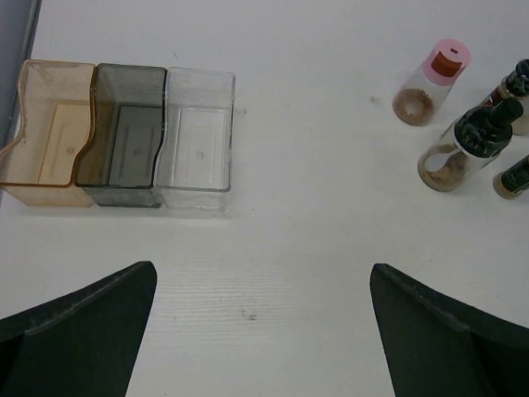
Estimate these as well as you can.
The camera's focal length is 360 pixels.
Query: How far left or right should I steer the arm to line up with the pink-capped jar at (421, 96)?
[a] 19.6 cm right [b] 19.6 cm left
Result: a
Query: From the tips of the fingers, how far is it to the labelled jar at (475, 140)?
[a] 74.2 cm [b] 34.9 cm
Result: b
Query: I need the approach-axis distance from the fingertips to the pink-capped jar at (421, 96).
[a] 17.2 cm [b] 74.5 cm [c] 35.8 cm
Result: c
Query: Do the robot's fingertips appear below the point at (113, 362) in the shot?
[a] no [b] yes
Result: a
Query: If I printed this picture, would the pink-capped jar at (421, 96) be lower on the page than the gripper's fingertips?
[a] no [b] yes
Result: a
